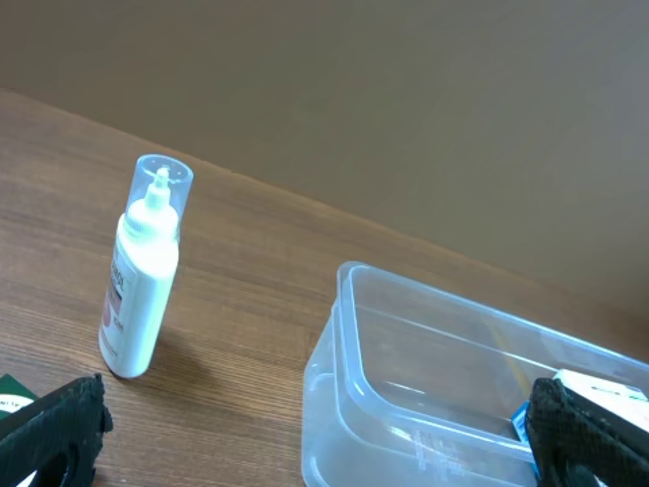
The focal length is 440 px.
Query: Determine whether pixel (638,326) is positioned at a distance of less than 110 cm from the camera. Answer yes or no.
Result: yes
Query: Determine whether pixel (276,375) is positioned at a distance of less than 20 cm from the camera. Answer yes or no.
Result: no
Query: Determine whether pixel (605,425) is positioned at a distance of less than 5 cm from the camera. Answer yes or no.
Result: no
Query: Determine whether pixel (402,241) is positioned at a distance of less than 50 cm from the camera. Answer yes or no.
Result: no
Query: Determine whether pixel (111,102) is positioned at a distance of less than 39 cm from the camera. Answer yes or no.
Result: no
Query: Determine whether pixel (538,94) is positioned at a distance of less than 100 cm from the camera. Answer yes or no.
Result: yes
